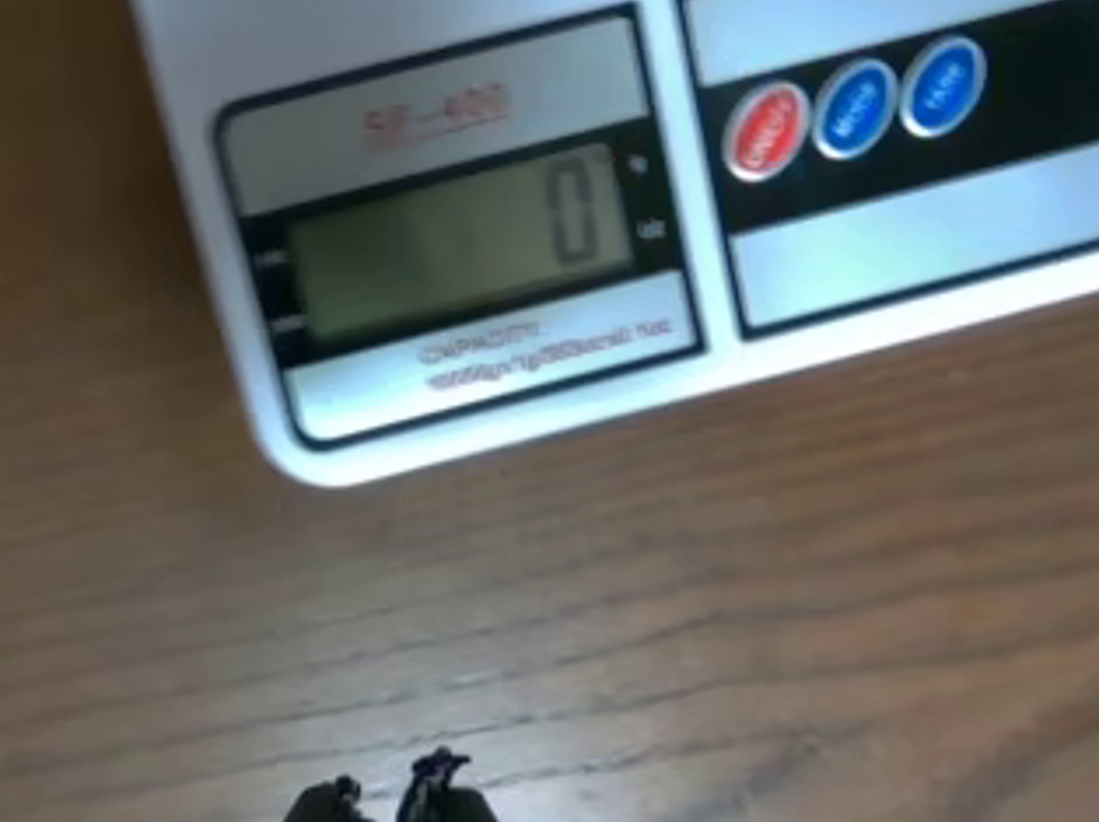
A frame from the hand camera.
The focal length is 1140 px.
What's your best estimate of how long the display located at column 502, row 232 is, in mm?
Around 52 millimeters, longest side.

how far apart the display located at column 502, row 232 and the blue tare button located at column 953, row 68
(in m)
That's roughly 0.075 meters.

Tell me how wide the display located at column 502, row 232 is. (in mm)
I'd say 20 millimeters.

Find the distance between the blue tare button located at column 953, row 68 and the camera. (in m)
Depth: 0.177 meters.

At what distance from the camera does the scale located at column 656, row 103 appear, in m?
Roughly 0.175 meters from the viewpoint.

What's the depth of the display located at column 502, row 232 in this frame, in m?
The display located at column 502, row 232 sits about 0.178 meters away.

